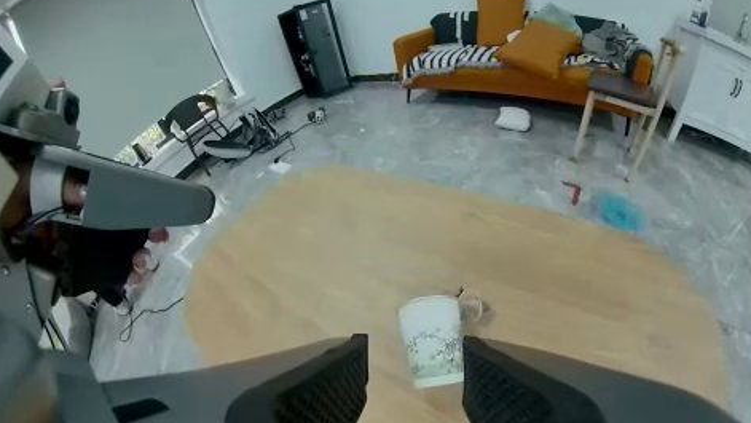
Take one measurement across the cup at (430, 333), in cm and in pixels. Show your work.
True span ≈ 8.9 cm
Edge pixels: (428, 295), (434, 386)
Span in the image = √((434 − 428)² + (386 − 295)²) = 91 px
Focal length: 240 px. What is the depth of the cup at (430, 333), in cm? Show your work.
Distance = focal length × true span ÷ span in the image = 240 × 8.9 ÷ 91 = 23.5 cm
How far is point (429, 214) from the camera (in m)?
0.41
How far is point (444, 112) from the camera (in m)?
1.69
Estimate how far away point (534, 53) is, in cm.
112.3
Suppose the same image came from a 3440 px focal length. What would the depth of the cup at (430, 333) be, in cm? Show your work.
Distance = focal length × true span ÷ span in the image = 3440 × 8.9 ÷ 91 = 336.4 cm
